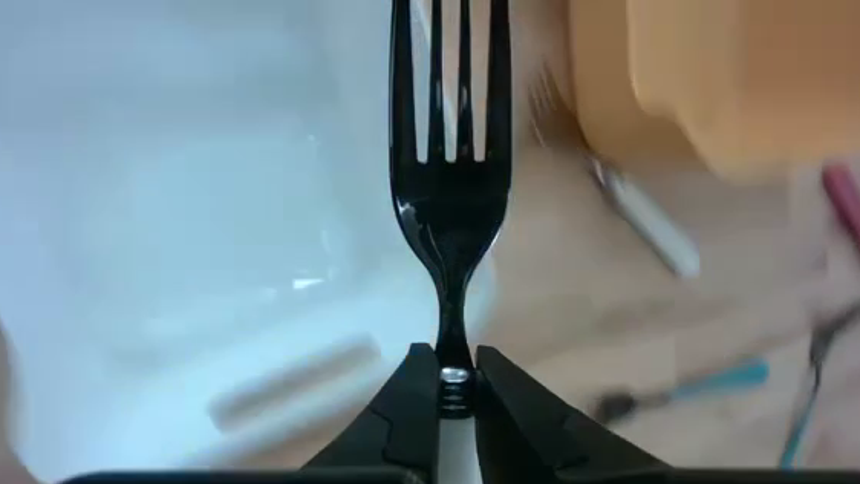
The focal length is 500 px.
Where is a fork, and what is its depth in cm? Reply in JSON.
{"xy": [447, 192], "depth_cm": 10.2}
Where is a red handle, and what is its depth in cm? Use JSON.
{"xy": [853, 209], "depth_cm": 35.2}
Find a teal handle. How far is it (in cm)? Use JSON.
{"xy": [747, 376], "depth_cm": 34.5}
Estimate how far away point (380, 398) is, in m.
0.079
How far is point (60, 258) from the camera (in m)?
0.184
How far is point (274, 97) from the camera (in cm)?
20.3
